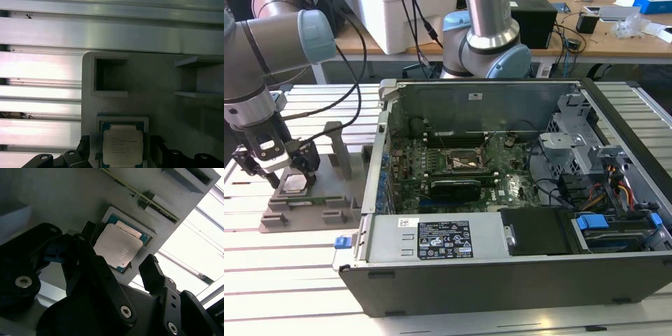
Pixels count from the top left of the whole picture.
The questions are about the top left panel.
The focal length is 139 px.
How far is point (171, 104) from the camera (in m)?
0.161
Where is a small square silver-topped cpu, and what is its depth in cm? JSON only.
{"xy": [122, 143], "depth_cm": 14.6}
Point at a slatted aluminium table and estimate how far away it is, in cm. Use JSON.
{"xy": [41, 66], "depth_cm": 16.3}
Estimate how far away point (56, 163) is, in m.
0.101
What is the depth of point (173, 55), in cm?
16.0
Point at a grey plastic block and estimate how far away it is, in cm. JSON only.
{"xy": [157, 77], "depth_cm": 15.9}
